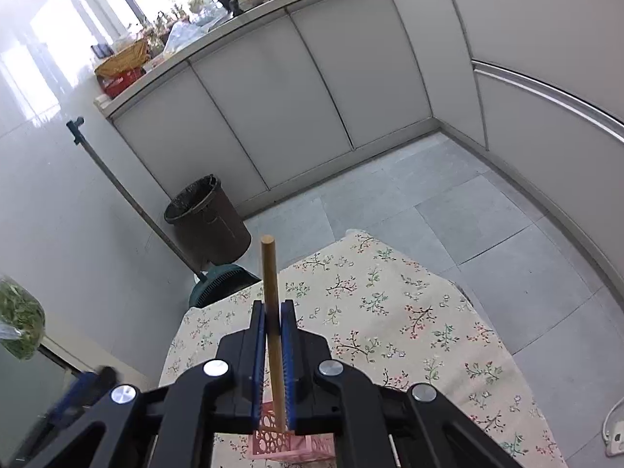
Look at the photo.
check: width of the dark bin < 0.2 m? Answer in JSON. Answer: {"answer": false}
What length does the dark bin have? Give it in m. Answer in JSON. Answer: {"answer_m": 0.37}
What is the true 3D distance from the dark bin at (207, 224) to the basket at (269, 444)? Give it in m. Answer in JSON. Answer: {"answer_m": 0.87}
